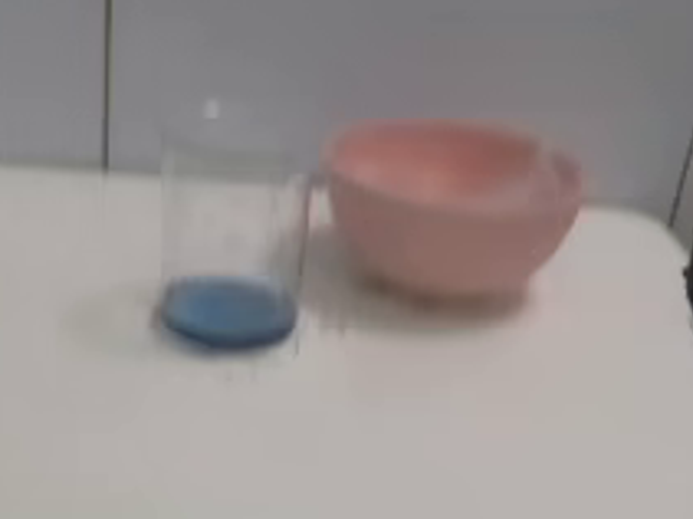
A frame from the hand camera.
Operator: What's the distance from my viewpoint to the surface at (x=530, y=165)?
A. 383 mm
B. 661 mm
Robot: B
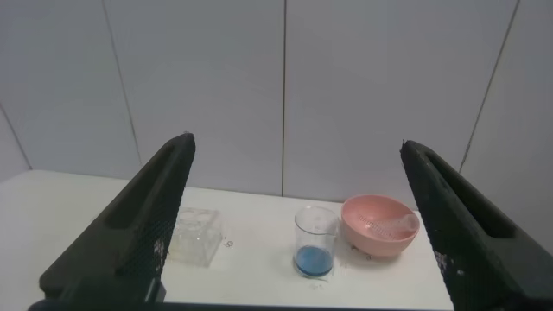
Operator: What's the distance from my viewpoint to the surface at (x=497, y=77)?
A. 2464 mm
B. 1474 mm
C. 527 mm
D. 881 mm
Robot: C
